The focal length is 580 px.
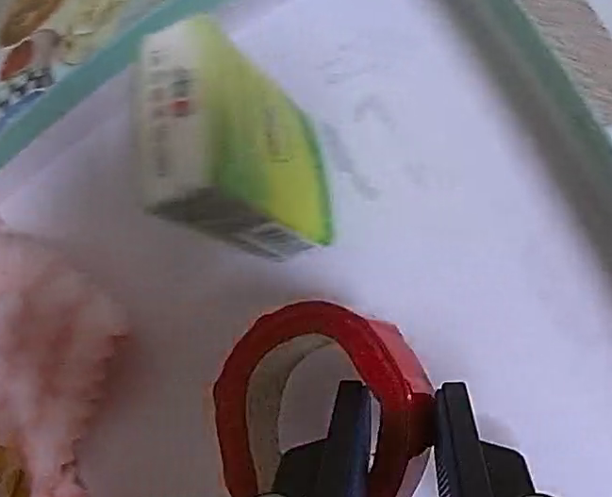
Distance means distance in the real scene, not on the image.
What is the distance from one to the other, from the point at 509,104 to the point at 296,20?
3.26 inches

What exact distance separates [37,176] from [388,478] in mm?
193

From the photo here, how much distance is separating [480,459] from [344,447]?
0.077 feet

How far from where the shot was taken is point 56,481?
0.598ft

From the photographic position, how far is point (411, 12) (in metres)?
0.179

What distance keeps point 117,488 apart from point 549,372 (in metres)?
0.150

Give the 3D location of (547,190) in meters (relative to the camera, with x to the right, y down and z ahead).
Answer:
(0.067, -0.016, 0.151)

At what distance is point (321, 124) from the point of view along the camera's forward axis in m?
0.183

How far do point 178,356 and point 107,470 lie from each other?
5.3 centimetres

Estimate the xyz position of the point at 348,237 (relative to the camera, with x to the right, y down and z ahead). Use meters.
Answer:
(0.013, -0.003, 0.172)

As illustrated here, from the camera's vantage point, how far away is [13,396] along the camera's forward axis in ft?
0.589

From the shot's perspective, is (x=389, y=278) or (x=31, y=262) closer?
(x=389, y=278)

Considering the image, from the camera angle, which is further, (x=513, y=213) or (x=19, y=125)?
(x=19, y=125)

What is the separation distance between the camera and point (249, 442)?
132 mm

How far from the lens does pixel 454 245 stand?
0.159 metres

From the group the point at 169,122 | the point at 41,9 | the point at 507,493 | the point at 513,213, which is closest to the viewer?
the point at 507,493

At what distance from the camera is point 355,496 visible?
8.6 centimetres

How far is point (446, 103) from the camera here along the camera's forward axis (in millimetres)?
168

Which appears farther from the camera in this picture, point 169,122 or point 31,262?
point 31,262

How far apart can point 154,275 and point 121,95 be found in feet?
0.239

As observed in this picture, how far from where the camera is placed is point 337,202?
0.175m

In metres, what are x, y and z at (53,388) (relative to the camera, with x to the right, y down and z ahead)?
(-0.087, 0.046, 0.180)

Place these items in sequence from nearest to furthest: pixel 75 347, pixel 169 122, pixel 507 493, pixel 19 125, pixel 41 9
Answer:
pixel 507 493 → pixel 169 122 → pixel 75 347 → pixel 19 125 → pixel 41 9
